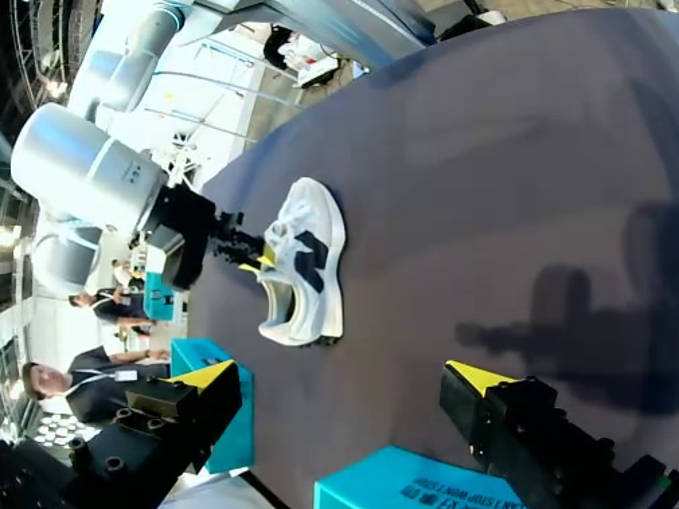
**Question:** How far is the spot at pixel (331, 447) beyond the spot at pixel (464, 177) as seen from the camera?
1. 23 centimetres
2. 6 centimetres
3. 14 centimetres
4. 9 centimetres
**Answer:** 4

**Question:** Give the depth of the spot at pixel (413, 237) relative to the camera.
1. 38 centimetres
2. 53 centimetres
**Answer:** 1

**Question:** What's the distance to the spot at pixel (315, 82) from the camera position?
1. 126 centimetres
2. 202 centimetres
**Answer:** 2

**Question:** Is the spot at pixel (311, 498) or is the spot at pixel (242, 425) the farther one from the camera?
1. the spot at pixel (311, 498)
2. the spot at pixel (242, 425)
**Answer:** 2

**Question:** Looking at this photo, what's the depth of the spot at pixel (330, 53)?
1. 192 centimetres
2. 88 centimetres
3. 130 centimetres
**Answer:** 1

